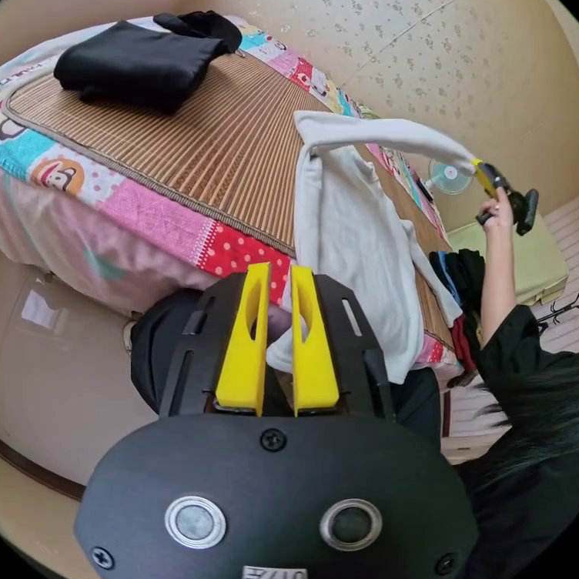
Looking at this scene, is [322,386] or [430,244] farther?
[430,244]

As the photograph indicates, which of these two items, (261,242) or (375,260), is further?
(375,260)

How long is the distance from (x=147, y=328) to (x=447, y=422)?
9.514 feet

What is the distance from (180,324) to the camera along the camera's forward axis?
21.3cm

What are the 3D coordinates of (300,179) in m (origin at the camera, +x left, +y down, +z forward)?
(-0.019, -0.183, 0.330)

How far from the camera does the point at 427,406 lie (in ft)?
1.55

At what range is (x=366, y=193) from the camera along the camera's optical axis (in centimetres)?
50.6

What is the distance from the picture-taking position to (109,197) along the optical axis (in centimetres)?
15.3

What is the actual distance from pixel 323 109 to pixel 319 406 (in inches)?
35.93

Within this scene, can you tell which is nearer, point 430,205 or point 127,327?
point 127,327

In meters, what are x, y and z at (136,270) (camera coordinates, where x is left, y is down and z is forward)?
(0.168, -0.018, 0.202)

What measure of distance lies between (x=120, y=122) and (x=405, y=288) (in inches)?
24.91

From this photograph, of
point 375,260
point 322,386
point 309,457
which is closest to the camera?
point 309,457

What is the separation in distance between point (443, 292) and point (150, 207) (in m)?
0.86

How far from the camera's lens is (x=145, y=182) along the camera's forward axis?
0.592ft

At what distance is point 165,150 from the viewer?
20.6 centimetres

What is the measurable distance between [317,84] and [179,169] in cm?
104.4

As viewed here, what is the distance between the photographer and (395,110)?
105.8cm

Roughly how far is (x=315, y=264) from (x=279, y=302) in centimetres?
6.9

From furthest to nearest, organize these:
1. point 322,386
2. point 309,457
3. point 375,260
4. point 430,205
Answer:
point 430,205
point 375,260
point 322,386
point 309,457

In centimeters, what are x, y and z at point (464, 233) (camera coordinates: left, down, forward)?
(-175.6, -51.5, 169.3)

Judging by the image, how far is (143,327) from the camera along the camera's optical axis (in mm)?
229

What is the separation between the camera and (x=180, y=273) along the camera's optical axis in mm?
211
